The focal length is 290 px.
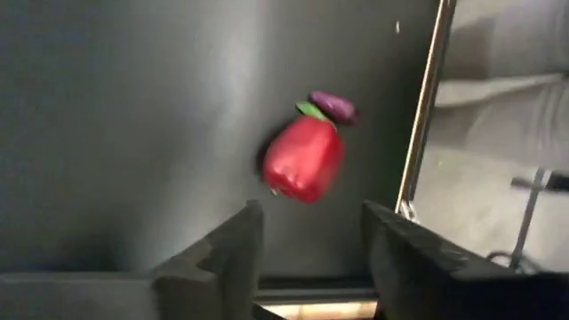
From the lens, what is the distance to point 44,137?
248mm

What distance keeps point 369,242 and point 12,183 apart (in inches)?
11.97

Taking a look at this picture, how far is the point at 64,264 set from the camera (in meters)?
0.268

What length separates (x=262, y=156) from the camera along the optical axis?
0.313 meters

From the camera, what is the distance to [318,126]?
275 mm

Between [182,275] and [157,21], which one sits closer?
[182,275]

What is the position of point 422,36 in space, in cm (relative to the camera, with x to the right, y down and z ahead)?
(16.9, -15.8, 35.6)

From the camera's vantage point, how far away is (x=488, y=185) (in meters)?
1.167

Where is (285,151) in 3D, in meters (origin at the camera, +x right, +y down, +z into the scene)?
(-0.001, -0.010, 0.263)

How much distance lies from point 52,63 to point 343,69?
27.9 cm

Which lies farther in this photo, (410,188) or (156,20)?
(410,188)

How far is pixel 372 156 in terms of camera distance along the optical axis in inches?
14.10

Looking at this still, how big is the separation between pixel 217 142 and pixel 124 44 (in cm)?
12.0

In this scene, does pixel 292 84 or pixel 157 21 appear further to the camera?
pixel 292 84

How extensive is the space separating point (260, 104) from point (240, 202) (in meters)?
0.107

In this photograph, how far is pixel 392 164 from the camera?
0.369 metres

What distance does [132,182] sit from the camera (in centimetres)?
27.6

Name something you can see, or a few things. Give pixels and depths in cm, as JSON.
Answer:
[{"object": "red pepper", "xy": [304, 159], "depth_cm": 26.0}]
